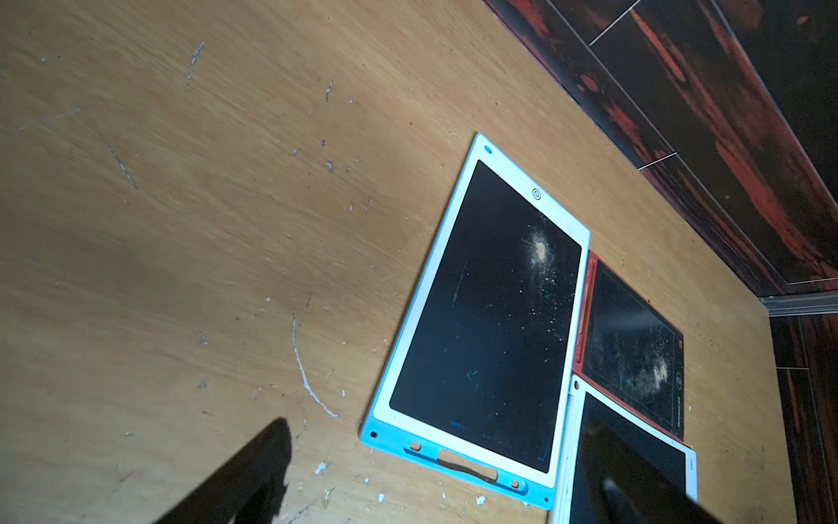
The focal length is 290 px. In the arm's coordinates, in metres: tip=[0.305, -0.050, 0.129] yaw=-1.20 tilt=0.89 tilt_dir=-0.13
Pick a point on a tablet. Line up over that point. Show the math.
Tablet: pixel (469, 397)
Spot straight below the gripper: (333, 391)
Offset right in the picture ≈ 0.109 m
Offset up in the picture ≈ -0.009 m
Picture right, in the arm's axes = (cos(yaw), sin(yaw)) = (cos(-1.20), sin(-1.20)) = (0.362, -0.932)
Picture up, in the arm's axes = (-sin(yaw), cos(yaw)) = (0.932, 0.362)
Move = offset right * picture right + offset up * picture up = 0.109 * (0.362, -0.932) + (-0.009) * (0.932, 0.362) = (0.031, -0.105) m
New position = tip + move = (0.305, -0.050) + (0.031, -0.105) = (0.336, -0.155) m
Distance to move = sqrt(0.031^2 + (-0.105)^2) = 0.109 m
Lined up before moving (within 0.02 m)? 0.109 >= 0.02, so no
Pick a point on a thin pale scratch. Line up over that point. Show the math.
Thin pale scratch: pixel (103, 137)
Spot straight below the gripper: (333, 391)
Offset right in the picture ≈ -0.139 m
Offset up in the picture ≈ 0.133 m
Picture right, in the arm's axes = (cos(yaw), sin(yaw)) = (cos(-1.20), sin(-1.20)) = (0.362, -0.932)
Picture up, in the arm's axes = (-sin(yaw), cos(yaw)) = (0.932, 0.362)
Move = offset right * picture right + offset up * picture up = -0.139 * (0.362, -0.932) + 0.133 * (0.932, 0.362) = (0.074, 0.178) m
New position = tip + move = (0.305, -0.050) + (0.074, 0.178) = (0.379, 0.128) m
Distance to move = sqrt(0.074^2 + 0.178^2) = 0.193 m
Lined up before moving (within 0.02 m)? 0.193 >= 0.02, so no
